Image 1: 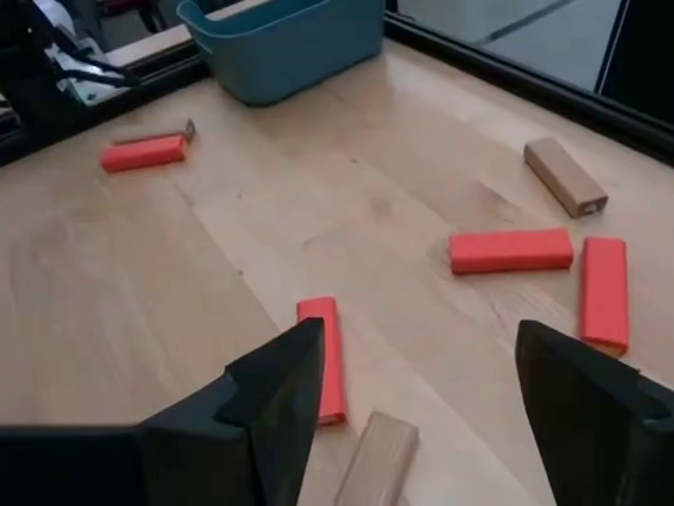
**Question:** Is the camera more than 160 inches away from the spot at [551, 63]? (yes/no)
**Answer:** no

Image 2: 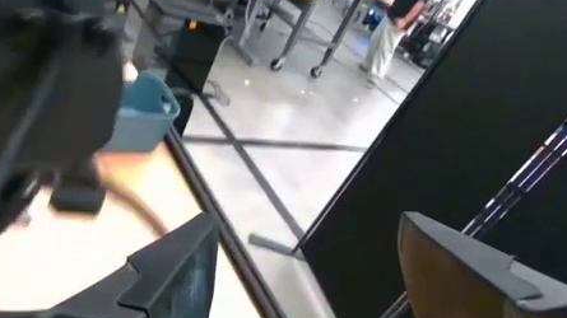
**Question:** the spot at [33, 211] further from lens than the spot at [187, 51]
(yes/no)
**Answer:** no

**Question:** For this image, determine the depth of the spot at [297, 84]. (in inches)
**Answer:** 153.2 inches

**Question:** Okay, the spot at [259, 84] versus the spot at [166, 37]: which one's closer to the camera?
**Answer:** the spot at [166, 37]

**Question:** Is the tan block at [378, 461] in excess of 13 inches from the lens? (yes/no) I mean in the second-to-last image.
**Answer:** no

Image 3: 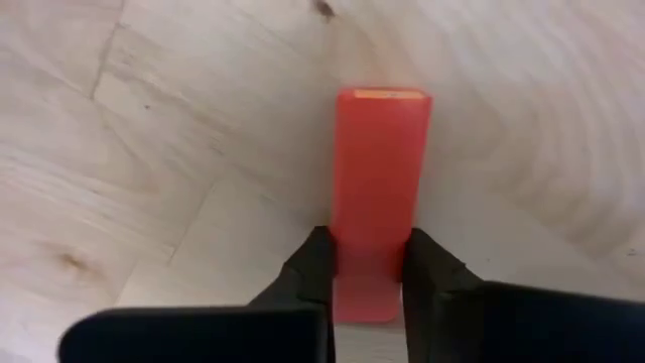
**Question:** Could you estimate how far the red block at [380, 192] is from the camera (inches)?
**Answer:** 3.5 inches

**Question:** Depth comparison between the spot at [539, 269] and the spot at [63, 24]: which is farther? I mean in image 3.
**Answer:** the spot at [539, 269]

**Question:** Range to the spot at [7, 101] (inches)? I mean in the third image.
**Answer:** 3.8 inches

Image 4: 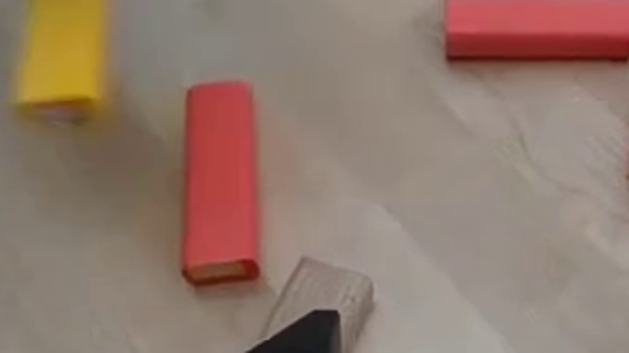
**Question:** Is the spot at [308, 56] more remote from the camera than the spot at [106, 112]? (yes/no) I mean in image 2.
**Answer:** yes

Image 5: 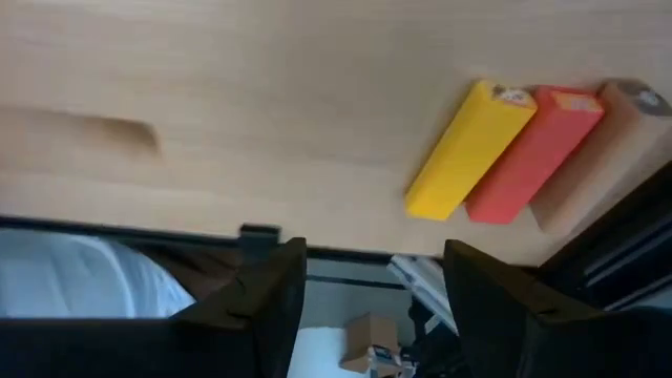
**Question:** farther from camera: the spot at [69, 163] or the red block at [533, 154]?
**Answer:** the spot at [69, 163]

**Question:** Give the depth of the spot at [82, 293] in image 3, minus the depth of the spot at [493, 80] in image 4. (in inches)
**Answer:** -5.6 inches

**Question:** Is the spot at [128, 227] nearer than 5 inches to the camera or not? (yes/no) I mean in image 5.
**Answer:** no

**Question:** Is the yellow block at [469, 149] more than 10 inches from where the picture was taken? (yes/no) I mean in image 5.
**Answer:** no

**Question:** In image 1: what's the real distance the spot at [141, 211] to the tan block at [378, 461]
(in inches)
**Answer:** 11.5 inches

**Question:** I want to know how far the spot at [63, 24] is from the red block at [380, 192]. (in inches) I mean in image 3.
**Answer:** 3.8 inches

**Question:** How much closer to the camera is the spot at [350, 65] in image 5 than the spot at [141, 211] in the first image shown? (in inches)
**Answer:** 10.6 inches

